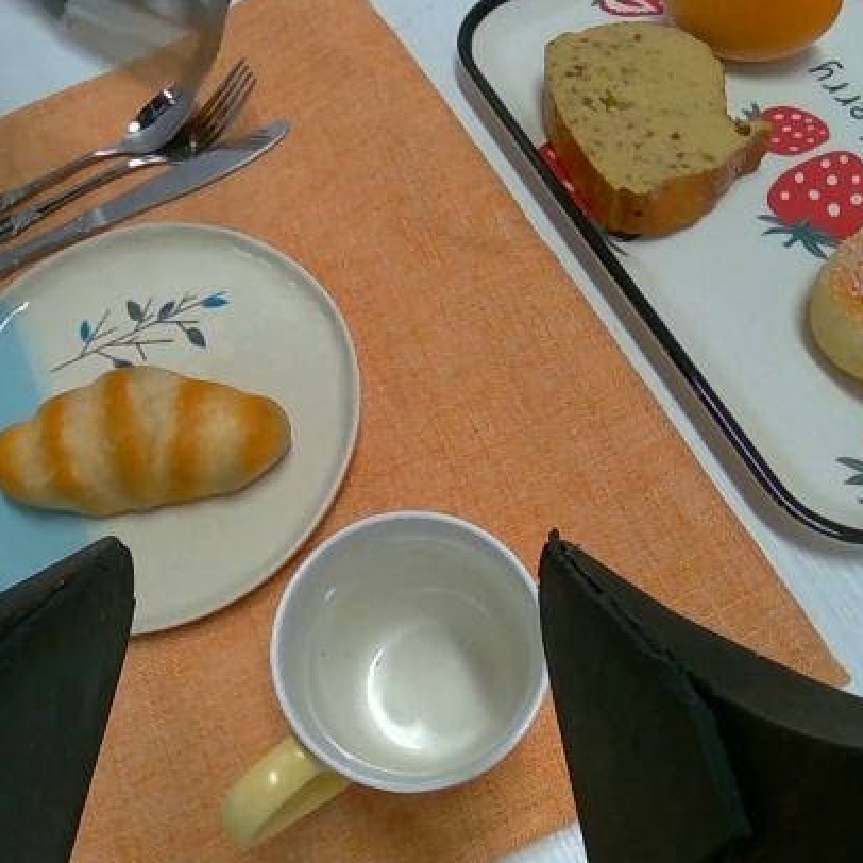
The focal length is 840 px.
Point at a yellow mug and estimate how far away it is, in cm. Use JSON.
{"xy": [409, 651], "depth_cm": 32.1}
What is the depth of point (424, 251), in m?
0.40
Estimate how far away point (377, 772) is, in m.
0.23
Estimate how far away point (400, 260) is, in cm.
40.4
